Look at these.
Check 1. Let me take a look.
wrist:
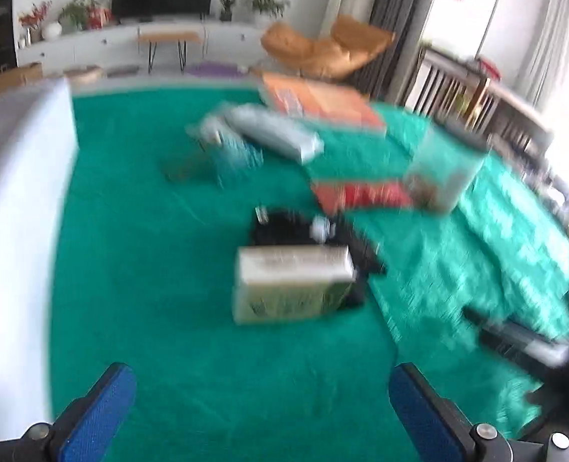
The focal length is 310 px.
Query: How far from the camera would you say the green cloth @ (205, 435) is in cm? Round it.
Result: 15 centimetres
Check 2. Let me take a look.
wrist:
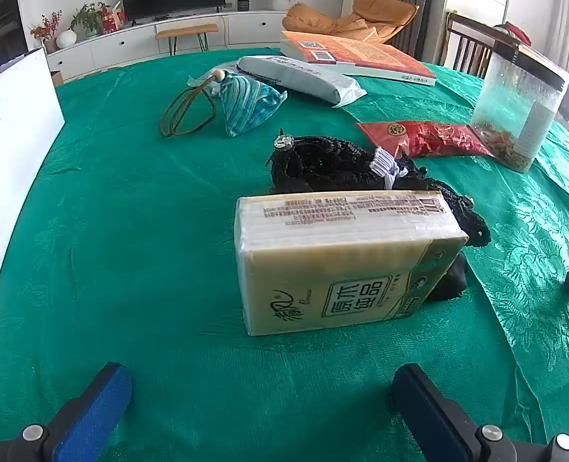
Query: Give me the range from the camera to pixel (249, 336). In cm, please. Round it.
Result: 12 centimetres
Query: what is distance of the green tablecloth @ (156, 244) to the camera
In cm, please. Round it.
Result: 15 centimetres
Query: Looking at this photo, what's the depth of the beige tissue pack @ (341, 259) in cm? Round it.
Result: 9 centimetres
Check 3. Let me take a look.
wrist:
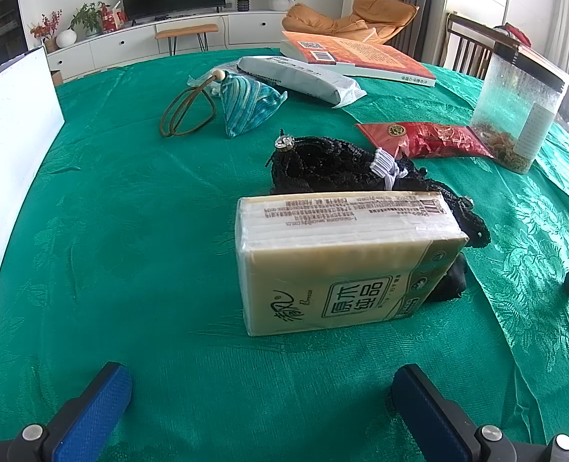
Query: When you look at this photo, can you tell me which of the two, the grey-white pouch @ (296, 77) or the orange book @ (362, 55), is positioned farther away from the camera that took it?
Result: The orange book
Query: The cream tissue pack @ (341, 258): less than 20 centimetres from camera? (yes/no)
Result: Yes
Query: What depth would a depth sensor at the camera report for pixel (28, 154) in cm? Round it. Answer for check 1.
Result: 17 centimetres
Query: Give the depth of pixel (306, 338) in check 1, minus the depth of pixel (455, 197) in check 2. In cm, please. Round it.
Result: 8 centimetres
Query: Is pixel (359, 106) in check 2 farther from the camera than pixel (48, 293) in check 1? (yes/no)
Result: Yes
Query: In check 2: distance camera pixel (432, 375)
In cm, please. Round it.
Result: 11 centimetres
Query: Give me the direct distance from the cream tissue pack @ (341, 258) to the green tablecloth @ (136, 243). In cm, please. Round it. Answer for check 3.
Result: 11 centimetres
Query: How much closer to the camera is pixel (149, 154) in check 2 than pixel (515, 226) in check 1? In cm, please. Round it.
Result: 25 centimetres
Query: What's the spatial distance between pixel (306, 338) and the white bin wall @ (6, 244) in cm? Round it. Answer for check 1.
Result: 22 centimetres
